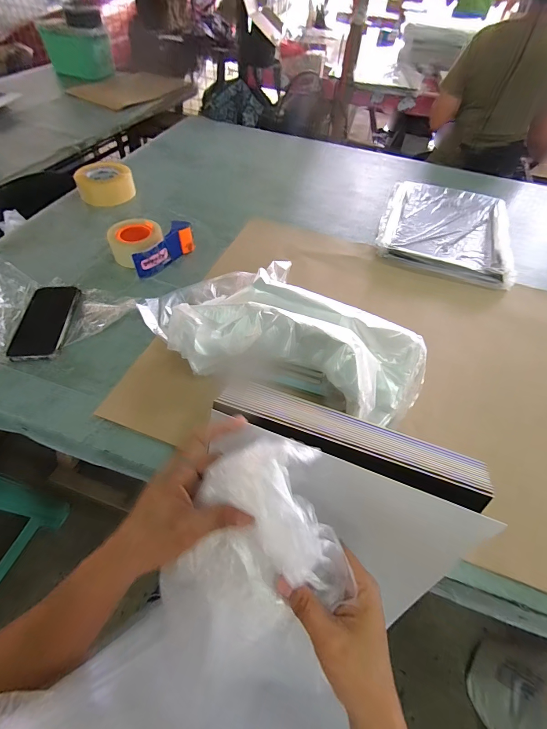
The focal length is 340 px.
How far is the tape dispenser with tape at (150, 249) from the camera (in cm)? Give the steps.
Opposite edges: (109, 246), (195, 246)
True size ≈ 18.2 cm
Apparent size = 195 - 109 = 86 px
Depth = focal length · true size / apparent size = 340 · 18.2 / 86 = 72.0 cm
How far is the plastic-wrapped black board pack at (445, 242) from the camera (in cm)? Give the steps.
Opposite edges: (375, 238), (515, 271)
True size ≈ 36.4 cm
Apparent size = √((515 - 375)² + (271 - 238)²) = 144 px
Depth = focal length · true size / apparent size = 340 · 36.4 / 144 = 85.9 cm
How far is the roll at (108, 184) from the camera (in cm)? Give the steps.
Opposite edges: (75, 184), (134, 184)
True size ≈ 15.2 cm
Apparent size = 134 - 75 = 59 px
Depth = focal length · true size / apparent size = 340 · 15.2 / 59 = 87.6 cm
